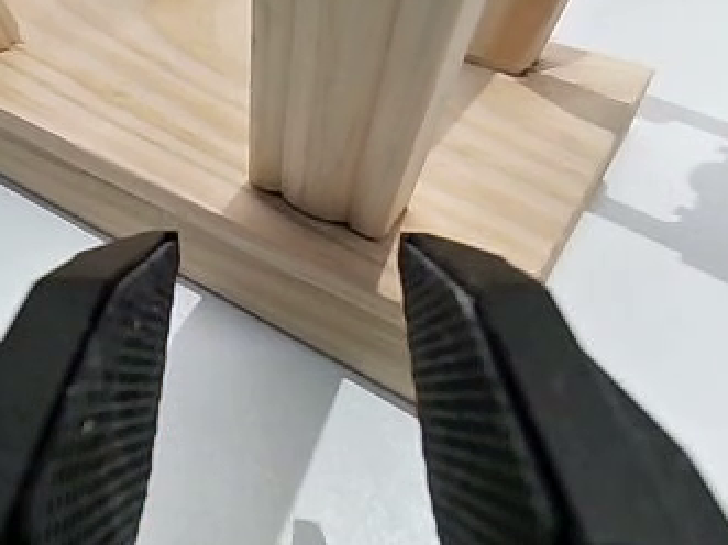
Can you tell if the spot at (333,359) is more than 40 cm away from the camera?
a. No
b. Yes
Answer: a.
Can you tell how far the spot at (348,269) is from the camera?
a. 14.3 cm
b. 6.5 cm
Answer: a.
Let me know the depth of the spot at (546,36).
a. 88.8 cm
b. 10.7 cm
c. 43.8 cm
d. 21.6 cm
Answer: d.
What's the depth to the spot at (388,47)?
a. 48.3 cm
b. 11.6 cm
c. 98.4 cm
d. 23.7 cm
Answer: b.
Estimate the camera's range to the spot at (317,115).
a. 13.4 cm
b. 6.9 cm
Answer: a.
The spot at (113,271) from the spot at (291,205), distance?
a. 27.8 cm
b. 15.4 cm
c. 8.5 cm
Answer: c.
